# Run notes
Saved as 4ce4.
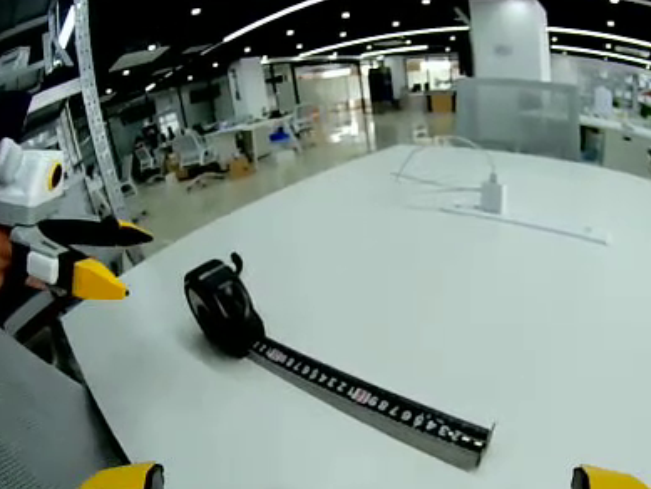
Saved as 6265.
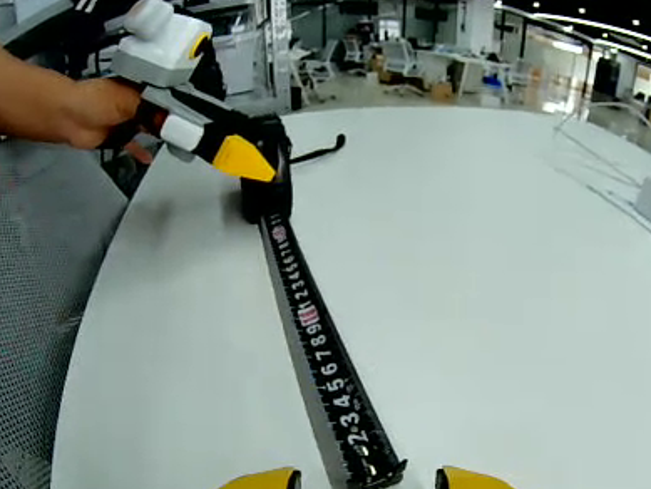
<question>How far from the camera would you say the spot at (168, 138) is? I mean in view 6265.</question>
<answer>254 mm</answer>
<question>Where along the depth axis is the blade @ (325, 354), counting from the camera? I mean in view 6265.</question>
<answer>174 mm</answer>
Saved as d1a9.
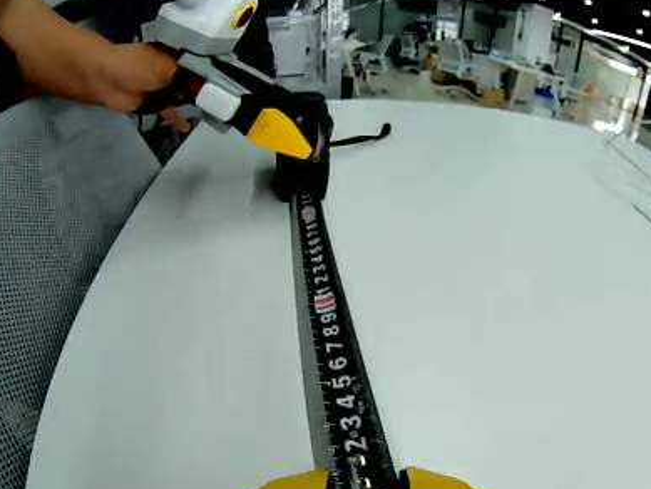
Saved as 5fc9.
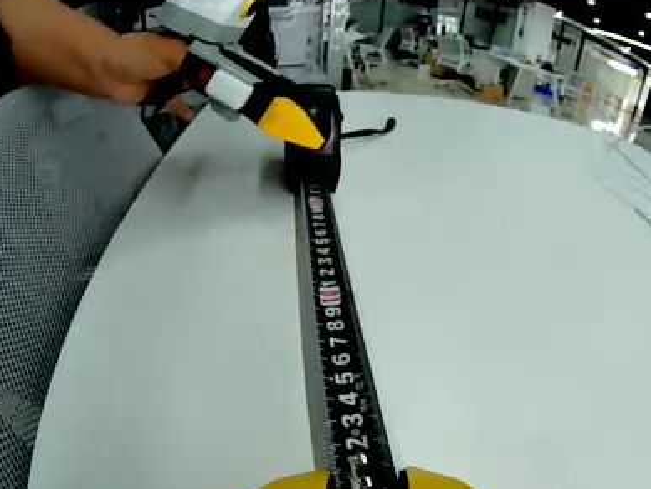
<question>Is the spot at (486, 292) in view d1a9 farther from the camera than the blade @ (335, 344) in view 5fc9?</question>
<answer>yes</answer>
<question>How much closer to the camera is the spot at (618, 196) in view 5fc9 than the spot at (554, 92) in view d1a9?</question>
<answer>3169 mm</answer>
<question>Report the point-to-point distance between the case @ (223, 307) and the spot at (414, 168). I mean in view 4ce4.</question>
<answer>679 mm</answer>
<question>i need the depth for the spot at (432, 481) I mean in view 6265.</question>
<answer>121 mm</answer>
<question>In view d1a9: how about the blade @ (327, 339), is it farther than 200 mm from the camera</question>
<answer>no</answer>
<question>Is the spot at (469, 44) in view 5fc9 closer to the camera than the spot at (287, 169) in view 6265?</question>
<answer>no</answer>
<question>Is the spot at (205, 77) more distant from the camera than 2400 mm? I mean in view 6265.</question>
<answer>no</answer>
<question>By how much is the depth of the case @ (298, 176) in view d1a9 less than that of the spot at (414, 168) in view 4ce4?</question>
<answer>583 mm</answer>
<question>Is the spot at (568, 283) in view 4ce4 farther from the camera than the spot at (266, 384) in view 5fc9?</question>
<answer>yes</answer>
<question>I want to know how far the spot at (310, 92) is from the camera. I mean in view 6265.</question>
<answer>4078 mm</answer>
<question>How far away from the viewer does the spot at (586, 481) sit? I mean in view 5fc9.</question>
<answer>100 mm</answer>
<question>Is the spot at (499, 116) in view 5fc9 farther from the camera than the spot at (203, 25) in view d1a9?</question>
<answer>yes</answer>
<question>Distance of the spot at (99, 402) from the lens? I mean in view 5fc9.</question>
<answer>137 mm</answer>
